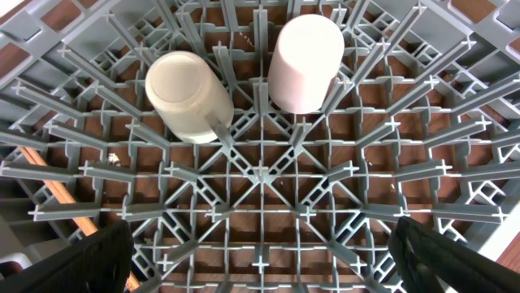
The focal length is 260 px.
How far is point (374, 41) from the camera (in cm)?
32.1
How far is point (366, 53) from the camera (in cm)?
31.6
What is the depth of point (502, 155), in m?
0.294
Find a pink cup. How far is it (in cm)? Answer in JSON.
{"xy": [307, 54], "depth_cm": 22.6}
